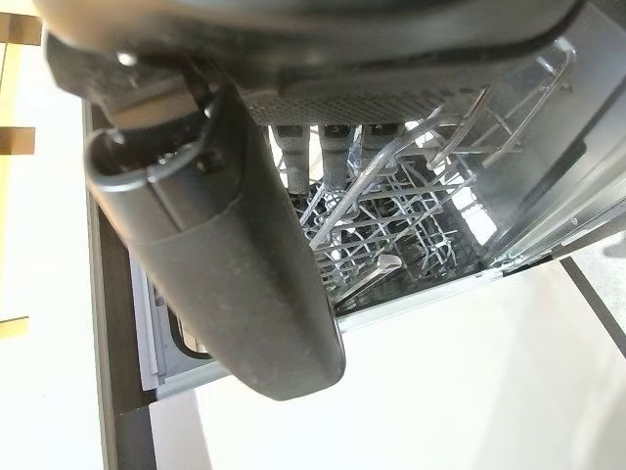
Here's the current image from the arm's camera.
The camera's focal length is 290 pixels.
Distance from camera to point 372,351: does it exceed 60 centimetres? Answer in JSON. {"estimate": false}
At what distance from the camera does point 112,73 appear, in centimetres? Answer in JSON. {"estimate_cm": 4.8}
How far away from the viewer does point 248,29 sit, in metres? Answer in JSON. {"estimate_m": 0.046}
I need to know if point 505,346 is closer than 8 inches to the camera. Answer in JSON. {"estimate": false}
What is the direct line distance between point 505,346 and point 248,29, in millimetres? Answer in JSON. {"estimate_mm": 591}
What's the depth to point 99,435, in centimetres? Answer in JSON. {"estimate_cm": 21.0}
